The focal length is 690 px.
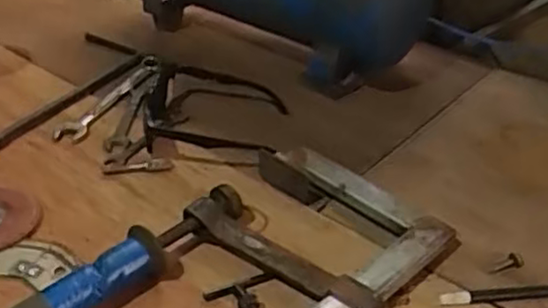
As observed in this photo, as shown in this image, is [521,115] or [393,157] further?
[521,115]

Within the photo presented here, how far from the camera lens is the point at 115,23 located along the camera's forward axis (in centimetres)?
97.4

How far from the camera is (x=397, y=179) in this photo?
0.681 meters

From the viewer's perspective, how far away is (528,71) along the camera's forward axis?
2.833 ft

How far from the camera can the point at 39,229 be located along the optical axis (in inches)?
23.46

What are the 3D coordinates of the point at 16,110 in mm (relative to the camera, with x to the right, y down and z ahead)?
(-287, -48, 753)

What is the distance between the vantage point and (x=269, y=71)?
888 millimetres

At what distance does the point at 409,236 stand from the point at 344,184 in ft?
0.267

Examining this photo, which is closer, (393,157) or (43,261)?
(43,261)

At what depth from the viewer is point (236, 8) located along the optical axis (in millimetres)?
898

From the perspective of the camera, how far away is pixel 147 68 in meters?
0.829

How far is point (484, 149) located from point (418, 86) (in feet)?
0.443

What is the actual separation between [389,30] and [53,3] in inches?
20.85

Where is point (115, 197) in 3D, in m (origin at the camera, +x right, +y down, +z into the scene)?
(-0.150, 0.041, 0.643)

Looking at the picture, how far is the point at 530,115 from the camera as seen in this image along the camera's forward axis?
2.604ft

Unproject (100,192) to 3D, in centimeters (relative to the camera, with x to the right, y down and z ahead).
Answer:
(-16.6, 3.7, 64.9)

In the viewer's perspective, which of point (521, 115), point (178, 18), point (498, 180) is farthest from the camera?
point (178, 18)

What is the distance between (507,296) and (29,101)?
54.0 centimetres

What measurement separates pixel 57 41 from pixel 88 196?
0.346 metres

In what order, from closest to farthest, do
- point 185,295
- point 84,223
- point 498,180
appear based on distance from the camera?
point 185,295
point 84,223
point 498,180

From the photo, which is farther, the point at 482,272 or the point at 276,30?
the point at 276,30

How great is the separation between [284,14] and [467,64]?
23.9 centimetres

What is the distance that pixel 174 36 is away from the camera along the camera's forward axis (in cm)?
93.1
